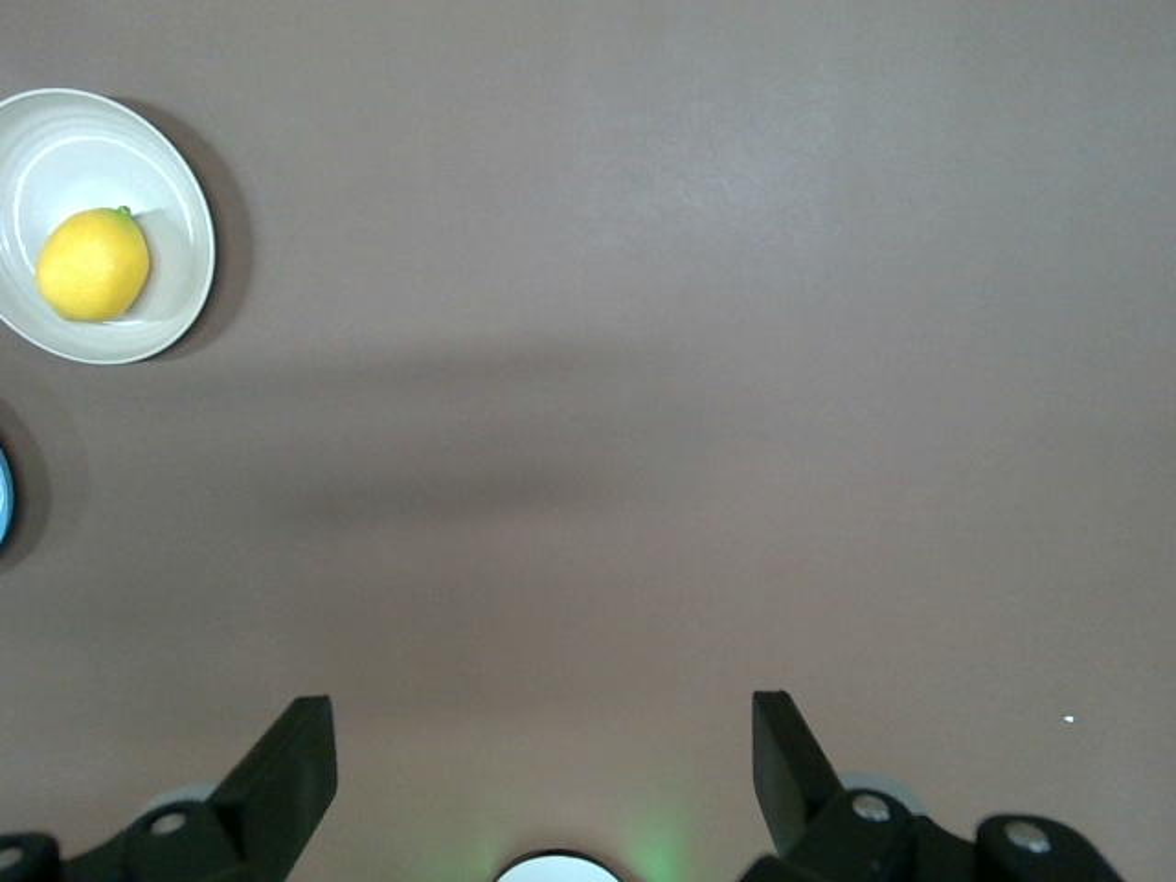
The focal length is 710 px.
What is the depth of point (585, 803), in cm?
65.9
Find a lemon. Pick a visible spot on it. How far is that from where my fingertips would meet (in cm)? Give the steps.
Where the fingertips would meet: at (545, 702), depth ≈ 16.4 cm
Lemon: at (94, 263), depth ≈ 49.2 cm
Forward = object depth − fingertip depth = 49.2 − 16.4 = 32.8 cm
Right of the fingertips ≈ -33.7 cm
Down from the fingertips ≈ -18.6 cm
Distance = √(forward² + right² + down²) = √(32.8² + (-33.7)² + (-18.6)²) = 50.6 cm
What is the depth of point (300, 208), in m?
0.543
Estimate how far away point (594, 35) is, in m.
0.508
